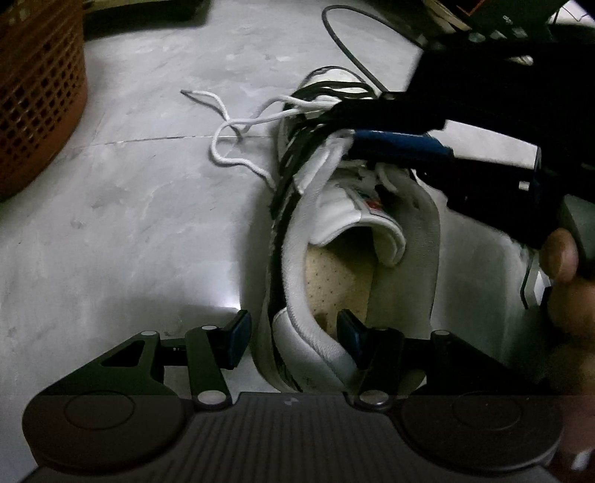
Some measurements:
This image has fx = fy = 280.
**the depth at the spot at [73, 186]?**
Its depth is about 18.0 cm.

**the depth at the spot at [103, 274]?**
Its depth is about 17.6 cm.

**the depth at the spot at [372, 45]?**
Its depth is about 35.5 cm.

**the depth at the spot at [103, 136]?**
Its depth is about 19.9 cm.

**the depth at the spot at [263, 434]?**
Its depth is about 4.8 cm.

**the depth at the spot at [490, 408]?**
Its depth is about 4.5 cm.

